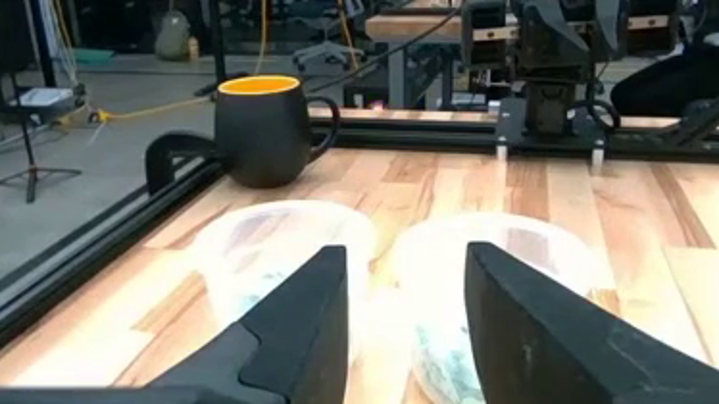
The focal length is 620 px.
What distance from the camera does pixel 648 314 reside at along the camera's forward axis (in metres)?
0.420

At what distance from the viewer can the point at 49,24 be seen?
12.837 ft

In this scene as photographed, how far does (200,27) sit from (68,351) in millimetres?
4761

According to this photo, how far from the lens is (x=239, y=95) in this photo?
0.604 metres

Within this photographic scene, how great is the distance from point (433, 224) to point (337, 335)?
0.917 feet

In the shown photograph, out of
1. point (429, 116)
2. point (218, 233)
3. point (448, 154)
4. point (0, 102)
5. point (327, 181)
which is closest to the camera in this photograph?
point (218, 233)

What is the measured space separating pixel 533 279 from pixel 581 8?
0.508 metres

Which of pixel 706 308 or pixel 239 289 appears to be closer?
pixel 239 289

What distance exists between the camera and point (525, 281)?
3.49 inches

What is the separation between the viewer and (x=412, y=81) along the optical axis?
7.250 ft

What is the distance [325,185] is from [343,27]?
10.182 feet

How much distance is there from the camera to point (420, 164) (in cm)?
70.4

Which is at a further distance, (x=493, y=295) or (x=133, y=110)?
(x=133, y=110)

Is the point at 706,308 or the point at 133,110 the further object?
the point at 133,110

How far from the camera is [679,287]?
1.474 ft

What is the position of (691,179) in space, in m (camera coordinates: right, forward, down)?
(0.337, 0.631, -0.023)

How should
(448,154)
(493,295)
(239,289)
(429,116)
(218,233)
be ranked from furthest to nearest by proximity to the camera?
(429,116) → (448,154) → (218,233) → (239,289) → (493,295)

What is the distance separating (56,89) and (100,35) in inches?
50.29

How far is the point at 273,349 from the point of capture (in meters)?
0.069

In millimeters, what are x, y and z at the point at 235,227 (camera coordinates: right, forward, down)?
(-75, 380, 15)

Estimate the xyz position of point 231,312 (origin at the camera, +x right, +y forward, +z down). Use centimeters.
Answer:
(-6.8, 33.5, 5.8)

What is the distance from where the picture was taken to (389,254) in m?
0.513

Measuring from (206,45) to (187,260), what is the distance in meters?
4.657
